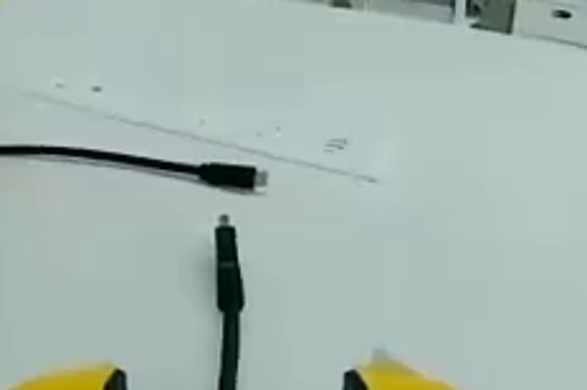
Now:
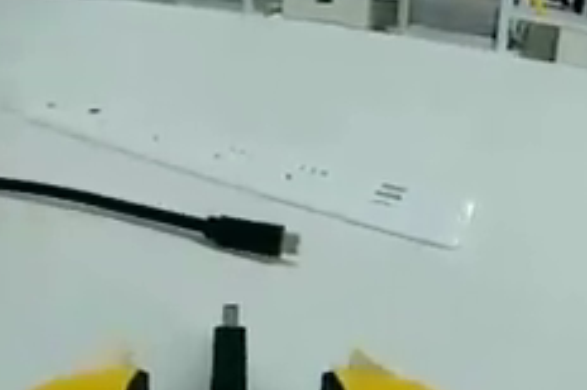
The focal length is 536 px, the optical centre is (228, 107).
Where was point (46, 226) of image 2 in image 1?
[80, 178]
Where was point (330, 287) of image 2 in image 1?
[292, 208]
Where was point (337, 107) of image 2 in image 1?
[297, 78]
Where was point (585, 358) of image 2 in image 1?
[480, 255]
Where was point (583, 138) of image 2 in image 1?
[511, 99]
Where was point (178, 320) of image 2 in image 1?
[188, 232]
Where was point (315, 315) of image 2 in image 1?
[282, 226]
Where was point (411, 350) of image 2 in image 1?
[350, 246]
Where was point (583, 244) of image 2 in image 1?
[491, 180]
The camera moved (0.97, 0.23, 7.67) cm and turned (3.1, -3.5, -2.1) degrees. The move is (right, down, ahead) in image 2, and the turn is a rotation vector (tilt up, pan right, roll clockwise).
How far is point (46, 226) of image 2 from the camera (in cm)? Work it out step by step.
Same point in image 1: (80, 178)
Lens distortion: too large to triangulate
Depth: about 20.5 cm
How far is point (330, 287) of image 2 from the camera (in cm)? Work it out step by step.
Same point in image 1: (292, 208)
Lens distortion: too large to triangulate
Depth: about 17.8 cm
